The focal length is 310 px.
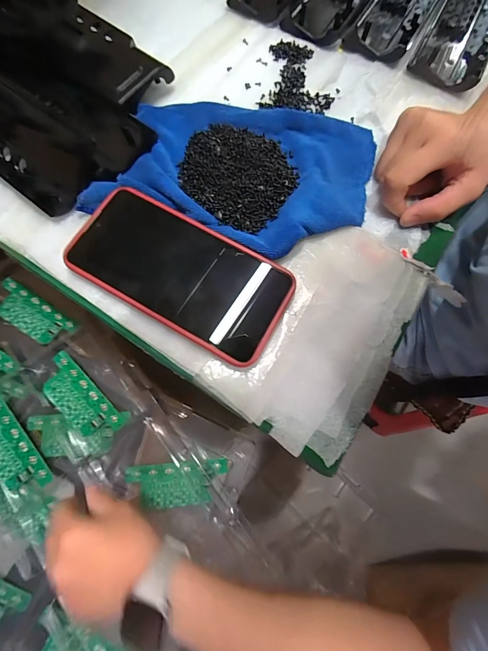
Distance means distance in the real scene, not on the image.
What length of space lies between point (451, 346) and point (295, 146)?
31.5cm

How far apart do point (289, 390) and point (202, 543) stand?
0.847m

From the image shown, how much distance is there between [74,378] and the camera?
449 millimetres

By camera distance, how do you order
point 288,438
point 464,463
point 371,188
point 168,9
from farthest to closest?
point 464,463 > point 168,9 > point 371,188 > point 288,438

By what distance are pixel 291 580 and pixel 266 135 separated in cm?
99.5

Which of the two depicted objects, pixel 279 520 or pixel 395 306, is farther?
pixel 279 520

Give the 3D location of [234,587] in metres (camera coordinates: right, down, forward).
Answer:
(-0.008, 0.208, 0.273)

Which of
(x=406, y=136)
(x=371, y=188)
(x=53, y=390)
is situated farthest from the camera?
(x=53, y=390)

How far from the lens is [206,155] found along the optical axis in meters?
0.249

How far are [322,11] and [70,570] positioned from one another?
60.5 centimetres

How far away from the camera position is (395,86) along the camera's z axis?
28.7cm

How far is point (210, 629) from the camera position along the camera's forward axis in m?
0.250

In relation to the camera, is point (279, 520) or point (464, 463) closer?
point (464, 463)

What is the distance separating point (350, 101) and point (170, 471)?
49.7cm

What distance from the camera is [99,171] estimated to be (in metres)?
0.239

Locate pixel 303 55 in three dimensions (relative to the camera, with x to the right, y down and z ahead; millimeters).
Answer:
(64, -289, 302)

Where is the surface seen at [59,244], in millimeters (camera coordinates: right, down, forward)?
(-141, -64, 232)

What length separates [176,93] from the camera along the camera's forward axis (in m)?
0.289

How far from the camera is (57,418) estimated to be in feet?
1.511

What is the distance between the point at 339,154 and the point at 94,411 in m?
0.438

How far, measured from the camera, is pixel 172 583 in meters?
0.270

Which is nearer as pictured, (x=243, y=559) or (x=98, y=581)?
(x=98, y=581)

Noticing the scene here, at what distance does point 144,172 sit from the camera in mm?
252
